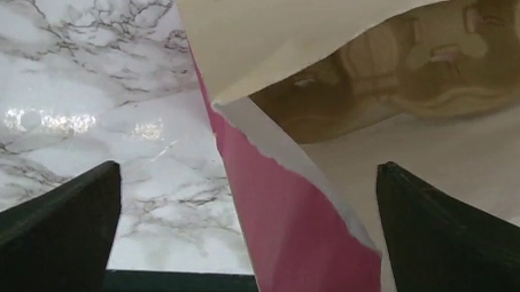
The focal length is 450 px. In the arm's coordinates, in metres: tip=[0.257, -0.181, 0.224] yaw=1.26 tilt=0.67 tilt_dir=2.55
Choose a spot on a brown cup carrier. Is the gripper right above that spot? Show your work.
Brown cup carrier: at (457, 57)
Spot straight below the gripper: (203, 77)
Gap right in the image ≈ 0.175 m
Gap up in the image ≈ 0.018 m
Image right, in the arm's axes = (cos(yaw), sin(yaw)) = (cos(1.26), sin(1.26)) = (0.306, 0.952)
Image up, in the arm's axes = (-sin(yaw), cos(yaw)) = (-0.952, 0.306)
Move = gap right × image right + gap up × image up = 0.175 × (0.306, 0.952) + 0.018 × (-0.952, 0.306) = (0.036, 0.172) m
Goal = tip + move = (0.257, -0.181) + (0.036, 0.172) = (0.293, -0.009) m
Distance to move = √(0.036² + 0.172²) = 0.176 m
Lined up (within 0.02 m)? 0.176 ≥ 0.02, so no
